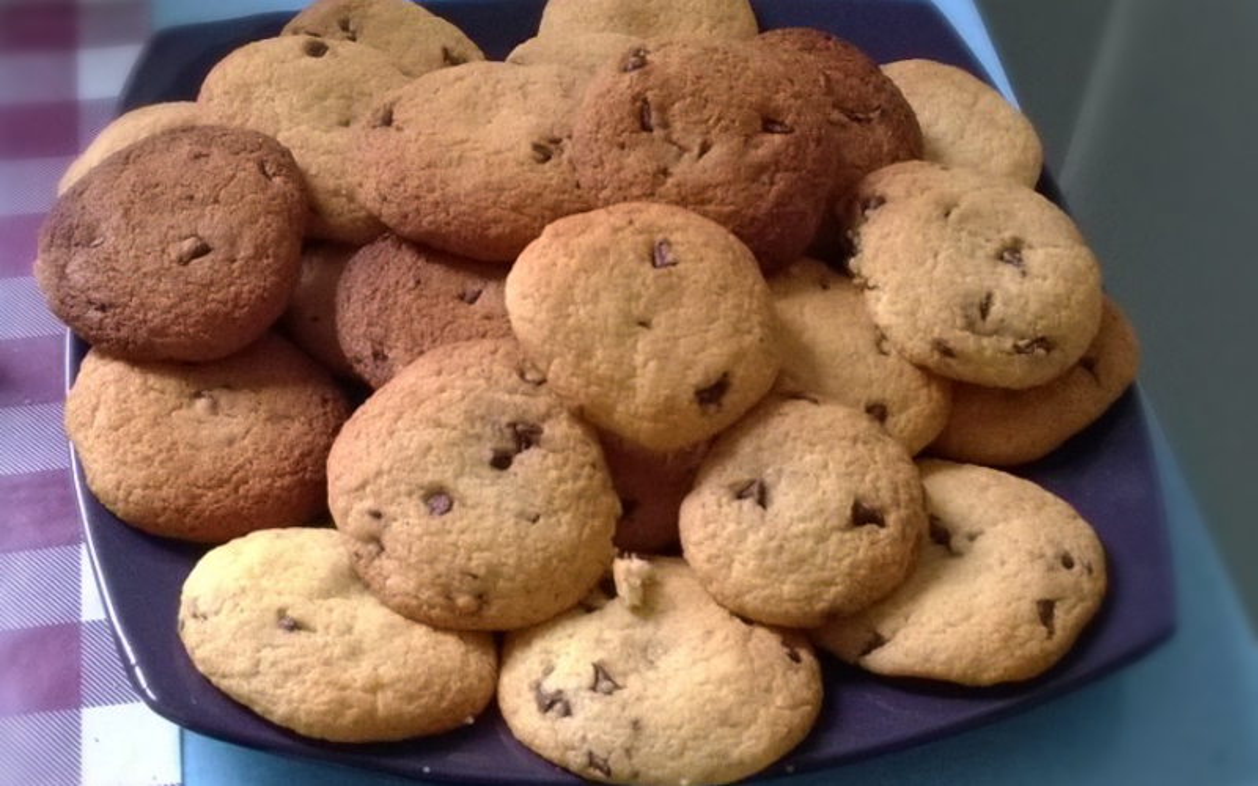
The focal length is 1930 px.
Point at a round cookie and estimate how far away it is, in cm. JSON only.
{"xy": [324, 645], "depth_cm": 45.3}
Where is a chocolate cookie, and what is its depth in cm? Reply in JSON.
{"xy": [208, 439], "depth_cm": 48.8}
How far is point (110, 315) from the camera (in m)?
0.485
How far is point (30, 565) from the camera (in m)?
0.549
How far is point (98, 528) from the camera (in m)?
0.484
